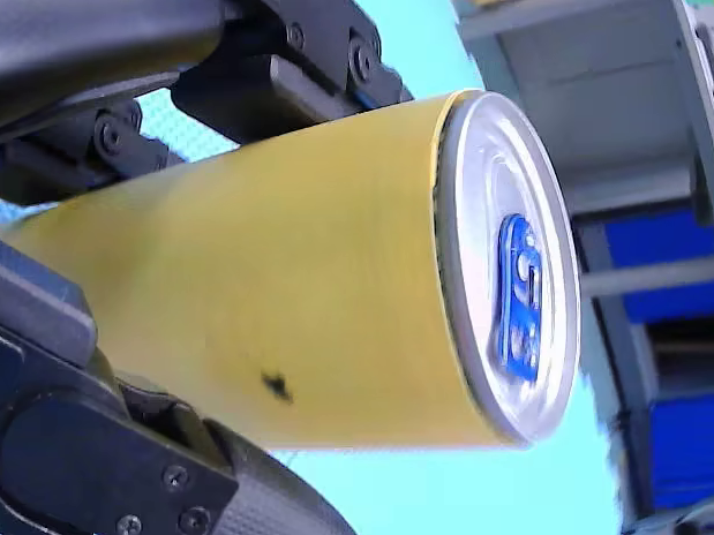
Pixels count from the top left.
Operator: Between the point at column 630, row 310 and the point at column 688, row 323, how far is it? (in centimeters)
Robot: 56 centimeters
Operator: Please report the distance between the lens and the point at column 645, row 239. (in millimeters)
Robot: 2655 millimeters
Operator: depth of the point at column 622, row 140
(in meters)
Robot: 2.46 meters
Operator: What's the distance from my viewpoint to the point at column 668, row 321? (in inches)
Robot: 131 inches
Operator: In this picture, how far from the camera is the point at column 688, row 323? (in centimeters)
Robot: 330 centimeters
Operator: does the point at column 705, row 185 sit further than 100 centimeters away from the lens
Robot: yes
